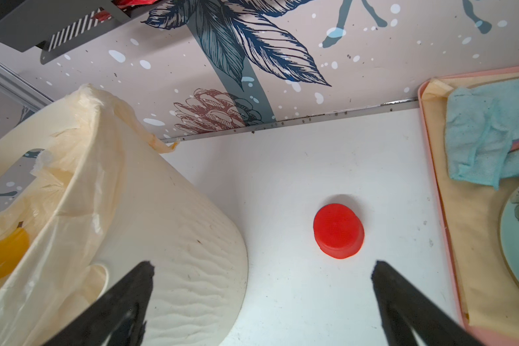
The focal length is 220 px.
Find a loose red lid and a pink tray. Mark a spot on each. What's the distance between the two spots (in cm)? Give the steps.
Loose red lid: pixel (338, 231), depth ≈ 31.9 cm
Pink tray: pixel (436, 189), depth ≈ 31.2 cm
Difference in the image plane ≈ 14.7 cm
Depth difference = 31.9 − 31.2 = 0.7 cm
Straight-line distance = √(difference in the image plane² + depth difference²) = √(14.7² + 0.7²) = 14.7 cm
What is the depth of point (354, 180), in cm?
37.7
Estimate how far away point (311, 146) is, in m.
0.45
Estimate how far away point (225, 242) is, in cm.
31.8
